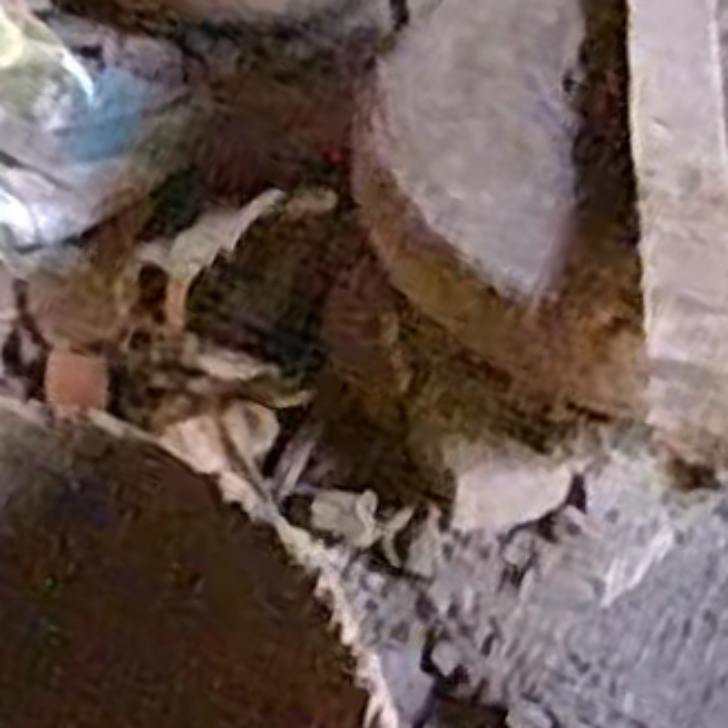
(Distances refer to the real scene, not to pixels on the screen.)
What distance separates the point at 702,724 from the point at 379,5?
585 mm

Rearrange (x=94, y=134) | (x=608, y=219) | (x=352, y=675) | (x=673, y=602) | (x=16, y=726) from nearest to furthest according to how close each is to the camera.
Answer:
(x=352, y=675) < (x=16, y=726) < (x=608, y=219) < (x=673, y=602) < (x=94, y=134)

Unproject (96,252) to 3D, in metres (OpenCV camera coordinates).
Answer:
(-0.168, -0.070, 1.031)

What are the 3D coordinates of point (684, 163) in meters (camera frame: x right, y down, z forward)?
(0.171, -0.107, 0.876)

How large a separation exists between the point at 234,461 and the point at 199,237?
6.35 inches

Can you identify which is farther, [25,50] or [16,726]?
[25,50]

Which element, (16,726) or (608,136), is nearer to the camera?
(16,726)

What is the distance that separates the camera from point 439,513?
96.2 cm

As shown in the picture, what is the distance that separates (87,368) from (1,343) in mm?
55

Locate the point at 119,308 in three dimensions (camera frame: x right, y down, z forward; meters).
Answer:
(-0.154, -0.035, 1.025)

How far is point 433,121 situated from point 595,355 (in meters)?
0.18

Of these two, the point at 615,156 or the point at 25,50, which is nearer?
the point at 615,156

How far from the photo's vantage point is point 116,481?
0.79 metres

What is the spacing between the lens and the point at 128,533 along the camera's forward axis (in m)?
0.77

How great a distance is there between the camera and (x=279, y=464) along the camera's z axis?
0.98 metres

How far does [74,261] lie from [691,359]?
0.44 meters

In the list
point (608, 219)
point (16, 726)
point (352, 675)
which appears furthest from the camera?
point (608, 219)

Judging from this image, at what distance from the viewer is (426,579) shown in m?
0.96

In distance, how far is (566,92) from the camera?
0.95 meters

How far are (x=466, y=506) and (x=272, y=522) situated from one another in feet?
0.84

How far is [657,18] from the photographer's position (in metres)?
0.99

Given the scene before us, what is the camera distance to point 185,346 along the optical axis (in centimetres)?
101.4

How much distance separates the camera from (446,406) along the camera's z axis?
0.97 m
